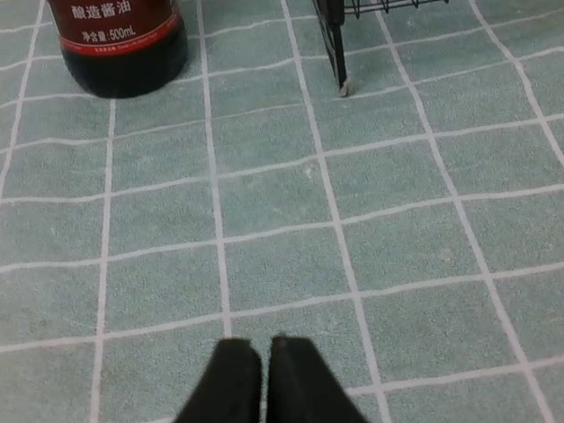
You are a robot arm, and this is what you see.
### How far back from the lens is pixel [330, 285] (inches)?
The camera is 11.9 inches from pixel [330, 285].

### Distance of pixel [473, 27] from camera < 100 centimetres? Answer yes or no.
yes

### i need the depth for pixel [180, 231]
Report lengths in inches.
It's roughly 12.9 inches from the lens.

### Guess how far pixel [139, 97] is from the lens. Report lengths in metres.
It's about 0.399 metres away.

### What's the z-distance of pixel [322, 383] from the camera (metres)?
Pixel [322, 383] sits about 0.100 metres away.

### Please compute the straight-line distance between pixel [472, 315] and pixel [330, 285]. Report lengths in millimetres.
Best guess: 51 millimetres.

